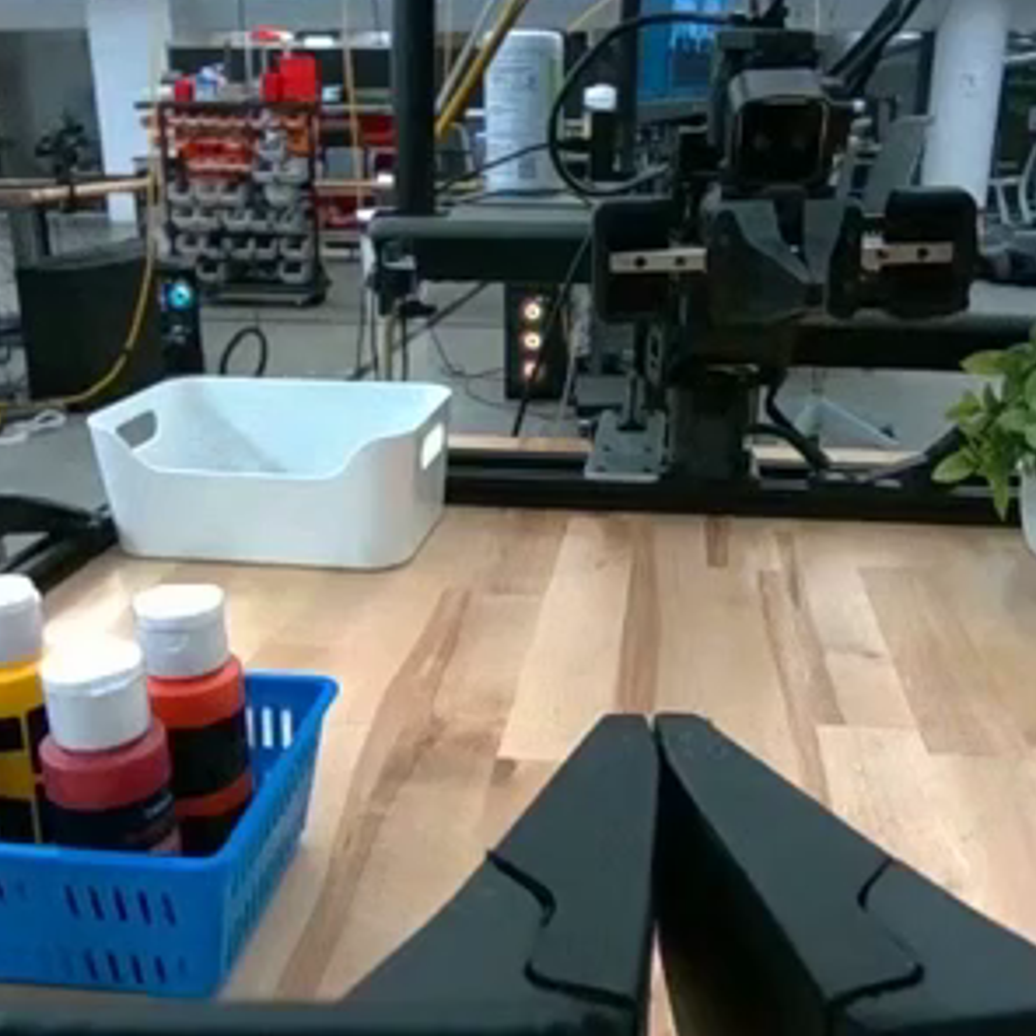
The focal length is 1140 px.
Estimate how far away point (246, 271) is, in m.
4.614
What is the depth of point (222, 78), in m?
4.339
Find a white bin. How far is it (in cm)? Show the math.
Position in the image: (302, 512)
Opposite edges: (101, 462), (443, 479)
Apparent span = √((443 - 101)² + (479 - 462)²) = 342 px
Actual span ≈ 19.7 cm
Distance from the camera = focal length × actual span / apparent span = 1140 × 19.7 / 342 = 65.7 cm
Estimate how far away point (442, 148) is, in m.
1.317
